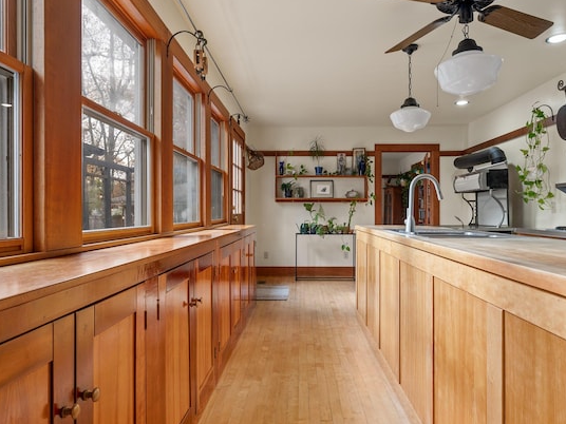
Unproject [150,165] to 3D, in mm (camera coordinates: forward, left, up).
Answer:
(2287, 831, 296)

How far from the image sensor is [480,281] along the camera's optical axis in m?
1.04

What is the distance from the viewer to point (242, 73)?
3793 mm

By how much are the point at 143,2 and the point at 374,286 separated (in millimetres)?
2395

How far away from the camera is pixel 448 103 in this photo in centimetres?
479

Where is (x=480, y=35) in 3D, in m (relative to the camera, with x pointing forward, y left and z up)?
(2.92, -1.66, 1.48)

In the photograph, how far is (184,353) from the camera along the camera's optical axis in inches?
64.1

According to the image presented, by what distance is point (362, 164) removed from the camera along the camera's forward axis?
19.3 ft

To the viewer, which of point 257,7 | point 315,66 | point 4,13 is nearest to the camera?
point 4,13

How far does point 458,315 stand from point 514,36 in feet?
9.31

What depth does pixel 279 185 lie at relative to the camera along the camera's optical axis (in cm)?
610

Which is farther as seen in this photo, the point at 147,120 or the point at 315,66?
the point at 315,66

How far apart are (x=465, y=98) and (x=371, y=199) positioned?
2142mm

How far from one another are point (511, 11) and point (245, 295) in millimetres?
2978

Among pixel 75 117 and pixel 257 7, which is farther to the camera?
pixel 257 7

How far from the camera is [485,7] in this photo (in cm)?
200

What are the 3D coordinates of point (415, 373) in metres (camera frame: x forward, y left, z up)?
(1.68, -0.64, -0.78)

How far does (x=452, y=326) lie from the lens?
1247 millimetres

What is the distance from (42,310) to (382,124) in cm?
581

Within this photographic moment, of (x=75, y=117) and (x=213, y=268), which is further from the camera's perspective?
(x=213, y=268)

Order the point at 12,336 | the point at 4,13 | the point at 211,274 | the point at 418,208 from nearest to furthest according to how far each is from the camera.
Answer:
the point at 12,336, the point at 4,13, the point at 211,274, the point at 418,208

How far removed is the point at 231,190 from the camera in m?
4.67

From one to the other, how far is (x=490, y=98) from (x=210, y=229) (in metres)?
3.94
